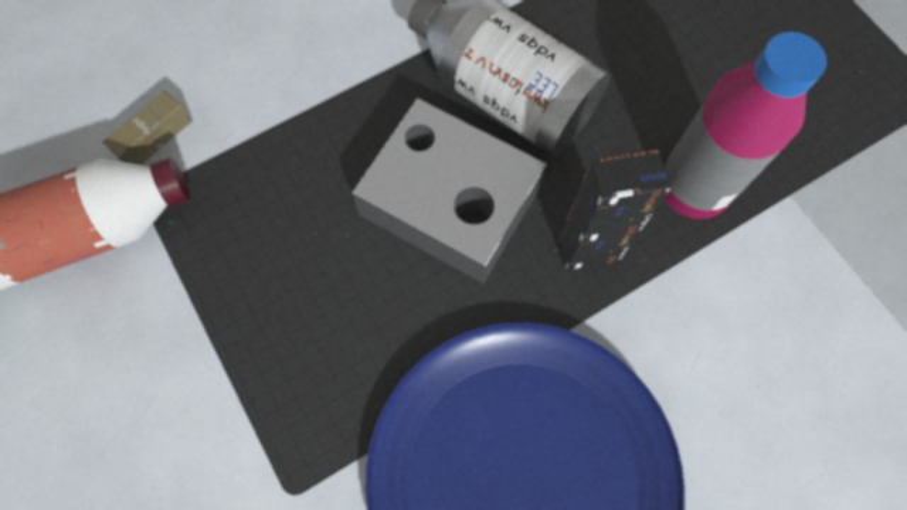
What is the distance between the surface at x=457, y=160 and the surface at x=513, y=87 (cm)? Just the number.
6.0
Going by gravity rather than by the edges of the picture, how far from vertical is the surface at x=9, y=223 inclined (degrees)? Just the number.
77
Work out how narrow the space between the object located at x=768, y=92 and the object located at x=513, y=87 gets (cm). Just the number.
6.2
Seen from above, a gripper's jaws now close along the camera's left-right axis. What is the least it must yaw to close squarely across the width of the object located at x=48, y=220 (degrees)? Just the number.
68
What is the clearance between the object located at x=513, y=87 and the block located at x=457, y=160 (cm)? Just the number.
1.4
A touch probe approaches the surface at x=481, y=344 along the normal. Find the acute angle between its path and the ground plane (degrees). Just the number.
62
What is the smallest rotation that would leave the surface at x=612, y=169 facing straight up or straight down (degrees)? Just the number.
0
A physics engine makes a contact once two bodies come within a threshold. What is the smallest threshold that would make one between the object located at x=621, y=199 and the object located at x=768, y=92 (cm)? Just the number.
4.6
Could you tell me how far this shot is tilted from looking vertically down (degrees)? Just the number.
19
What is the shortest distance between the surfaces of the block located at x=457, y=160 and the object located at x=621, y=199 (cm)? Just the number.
2.9
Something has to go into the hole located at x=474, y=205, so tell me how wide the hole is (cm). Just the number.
2.6
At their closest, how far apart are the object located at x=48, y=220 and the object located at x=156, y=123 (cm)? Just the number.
0.9
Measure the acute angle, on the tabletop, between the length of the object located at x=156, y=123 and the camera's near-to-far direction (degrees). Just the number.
43
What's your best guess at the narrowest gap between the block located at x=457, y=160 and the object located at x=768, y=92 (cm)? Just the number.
8.4
